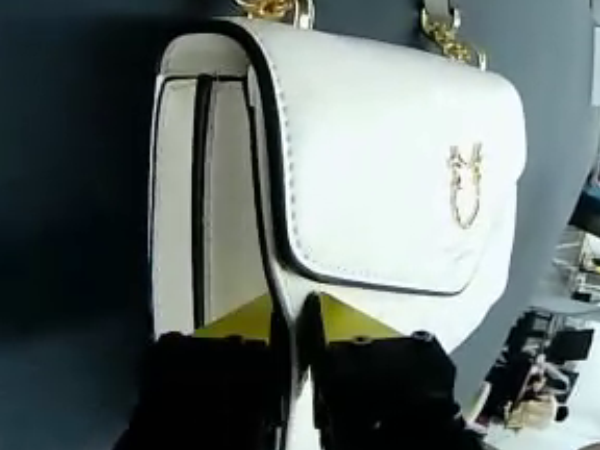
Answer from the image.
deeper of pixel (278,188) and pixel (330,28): Pixel (330,28).
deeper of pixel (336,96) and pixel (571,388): Pixel (571,388).
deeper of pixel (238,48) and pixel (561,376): Pixel (561,376).
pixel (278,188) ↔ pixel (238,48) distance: 3 cm.
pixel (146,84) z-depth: 12 cm.
